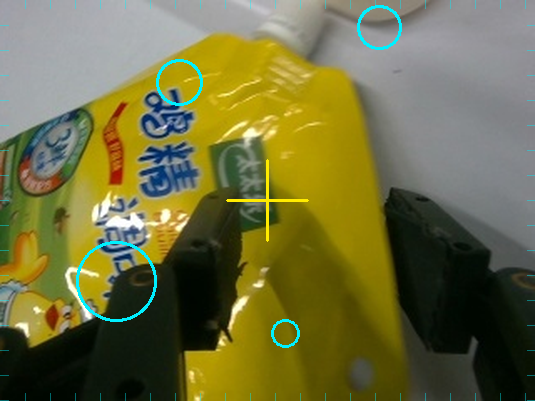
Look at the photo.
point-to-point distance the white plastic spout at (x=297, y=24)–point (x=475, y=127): 8 centimeters
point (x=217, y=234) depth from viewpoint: 8 centimeters
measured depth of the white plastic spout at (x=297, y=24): 14 centimeters
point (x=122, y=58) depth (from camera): 19 centimeters
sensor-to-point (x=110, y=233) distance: 13 centimeters
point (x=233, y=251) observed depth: 9 centimeters
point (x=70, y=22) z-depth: 22 centimeters
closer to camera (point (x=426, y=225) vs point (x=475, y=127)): point (x=426, y=225)
